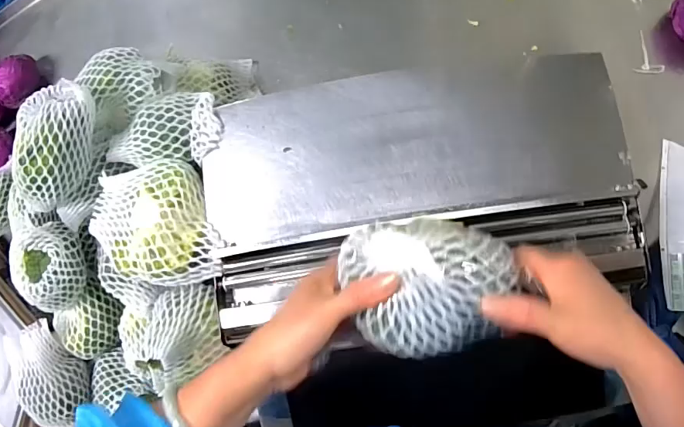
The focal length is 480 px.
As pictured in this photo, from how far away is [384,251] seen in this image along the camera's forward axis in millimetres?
324

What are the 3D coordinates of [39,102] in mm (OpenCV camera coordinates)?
(-384, -155, 506)

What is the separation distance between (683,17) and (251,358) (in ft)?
2.596

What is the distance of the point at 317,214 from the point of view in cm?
51.3

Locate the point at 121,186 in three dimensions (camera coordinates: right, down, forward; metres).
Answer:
(-0.272, -0.041, 0.543)

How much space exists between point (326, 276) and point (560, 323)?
0.178 m

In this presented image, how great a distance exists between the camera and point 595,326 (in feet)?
0.914

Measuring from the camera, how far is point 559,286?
29.7cm

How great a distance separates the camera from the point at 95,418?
308 mm

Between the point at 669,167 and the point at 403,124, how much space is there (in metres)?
0.440

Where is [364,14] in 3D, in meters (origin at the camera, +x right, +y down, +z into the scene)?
(0.029, -0.324, 0.720)

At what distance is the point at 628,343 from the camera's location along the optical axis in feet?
0.900

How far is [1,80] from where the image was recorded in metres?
0.713

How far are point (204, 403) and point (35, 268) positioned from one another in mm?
388

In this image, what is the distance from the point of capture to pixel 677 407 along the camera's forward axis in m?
0.263

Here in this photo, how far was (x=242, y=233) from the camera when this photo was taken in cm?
52.2

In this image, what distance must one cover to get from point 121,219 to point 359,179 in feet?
0.943
